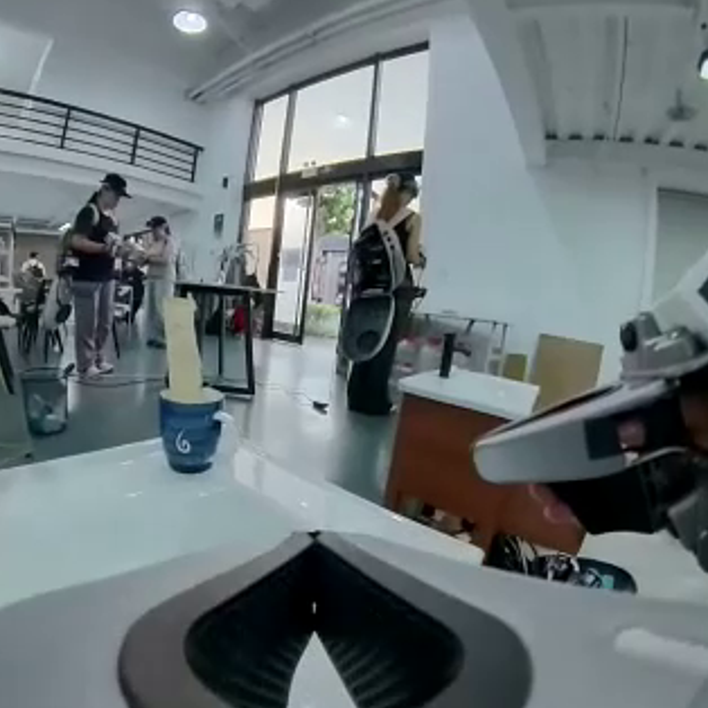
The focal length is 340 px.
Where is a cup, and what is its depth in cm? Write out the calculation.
Position in the image: (192, 427)
Opposite edges: (161, 430), (222, 430)
Size in pixels = 222 - 161 = 61 px
Real size ≈ 6.9 cm
Distance from the camera = focal length × real size / size in pixels = 340 × 6.9 / 61 = 38.5 cm
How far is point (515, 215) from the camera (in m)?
2.930
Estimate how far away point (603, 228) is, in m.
2.480
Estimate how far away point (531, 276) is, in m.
2.929
